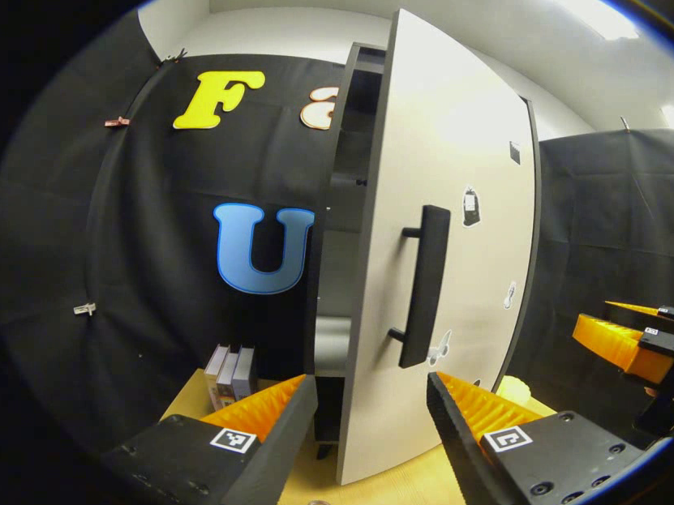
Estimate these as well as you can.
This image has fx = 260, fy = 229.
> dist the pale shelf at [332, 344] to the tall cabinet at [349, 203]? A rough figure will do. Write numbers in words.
Thirty-eight centimetres.
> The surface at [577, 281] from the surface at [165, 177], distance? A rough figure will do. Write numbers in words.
One hundred seventy-seven centimetres.
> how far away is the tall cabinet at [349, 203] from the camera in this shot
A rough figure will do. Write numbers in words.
Sixty-four centimetres.
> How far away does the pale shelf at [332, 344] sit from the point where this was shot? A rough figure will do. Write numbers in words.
Forty-eight centimetres.
